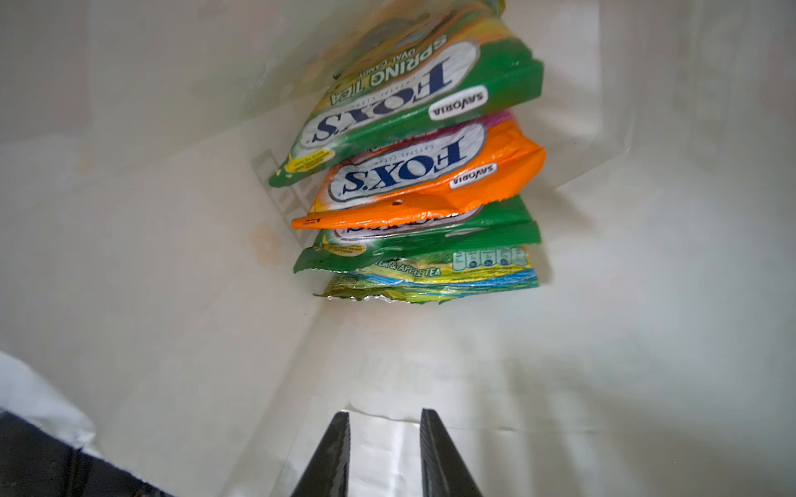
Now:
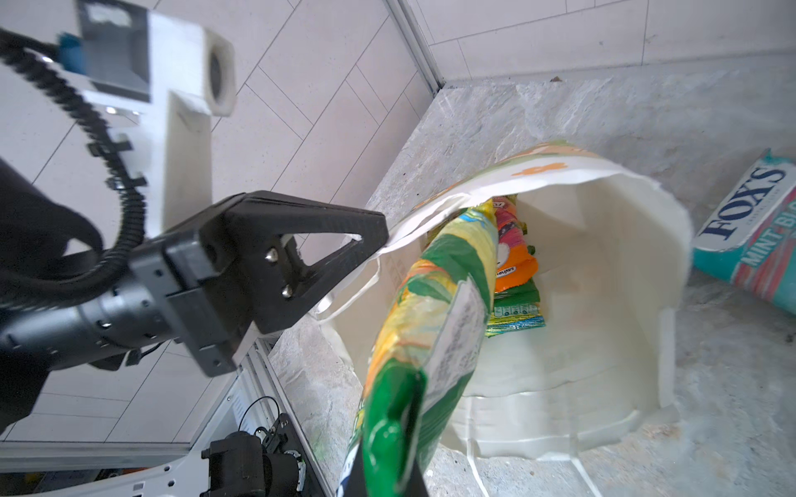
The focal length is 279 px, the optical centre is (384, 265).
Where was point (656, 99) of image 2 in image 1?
out of view
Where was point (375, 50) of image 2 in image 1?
out of view
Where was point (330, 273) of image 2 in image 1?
moved
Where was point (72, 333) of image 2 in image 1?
out of view
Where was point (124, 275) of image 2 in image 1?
moved
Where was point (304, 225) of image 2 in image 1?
moved
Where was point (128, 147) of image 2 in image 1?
out of view
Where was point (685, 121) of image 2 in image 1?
out of view
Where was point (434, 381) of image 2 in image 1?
moved
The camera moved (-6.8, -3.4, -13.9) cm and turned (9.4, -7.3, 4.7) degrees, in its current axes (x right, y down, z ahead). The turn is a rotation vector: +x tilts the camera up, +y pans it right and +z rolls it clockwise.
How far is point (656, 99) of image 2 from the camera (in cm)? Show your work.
In image 1: out of view, so can't triangulate
Depth by eye ≈ 36.6 cm
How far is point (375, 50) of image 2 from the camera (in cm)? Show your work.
In image 1: out of view, so can't triangulate
Depth by eye ≈ 60.1 cm
